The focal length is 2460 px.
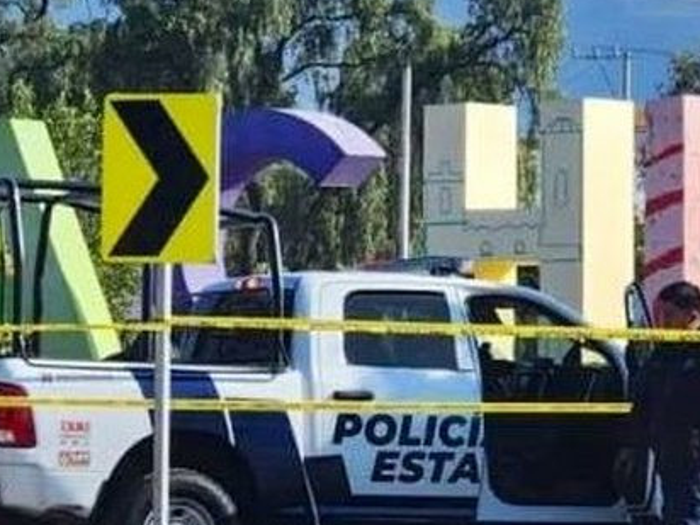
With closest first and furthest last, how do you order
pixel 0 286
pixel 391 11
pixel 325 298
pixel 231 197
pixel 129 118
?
pixel 129 118
pixel 325 298
pixel 0 286
pixel 231 197
pixel 391 11

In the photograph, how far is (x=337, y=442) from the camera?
13.6m

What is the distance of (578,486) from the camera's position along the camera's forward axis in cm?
1408

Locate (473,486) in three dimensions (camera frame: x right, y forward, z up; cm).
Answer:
(70, 1384, -127)

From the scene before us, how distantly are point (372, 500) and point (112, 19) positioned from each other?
39385 millimetres

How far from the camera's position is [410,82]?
161 feet

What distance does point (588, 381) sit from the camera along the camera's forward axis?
559 inches

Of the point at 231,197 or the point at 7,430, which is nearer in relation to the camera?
the point at 7,430

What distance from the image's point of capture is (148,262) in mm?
11546

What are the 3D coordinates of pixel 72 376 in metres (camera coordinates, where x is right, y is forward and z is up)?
(-1.46, 12.97, -0.60)

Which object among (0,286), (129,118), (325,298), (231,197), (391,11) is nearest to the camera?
(129,118)

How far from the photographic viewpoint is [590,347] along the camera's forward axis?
14.2 m

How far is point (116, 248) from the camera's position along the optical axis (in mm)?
11614

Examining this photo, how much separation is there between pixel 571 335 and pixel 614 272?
461 inches

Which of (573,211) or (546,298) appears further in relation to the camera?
(573,211)

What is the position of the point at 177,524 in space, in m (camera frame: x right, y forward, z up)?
(-0.93, 13.22, -1.41)

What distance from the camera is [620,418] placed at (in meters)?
14.1

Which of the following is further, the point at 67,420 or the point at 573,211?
the point at 573,211

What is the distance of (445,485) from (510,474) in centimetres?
42

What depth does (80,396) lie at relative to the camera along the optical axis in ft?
42.3

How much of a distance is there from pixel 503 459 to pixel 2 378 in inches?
115

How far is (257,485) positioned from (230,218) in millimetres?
2435

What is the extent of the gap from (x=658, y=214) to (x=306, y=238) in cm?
2927
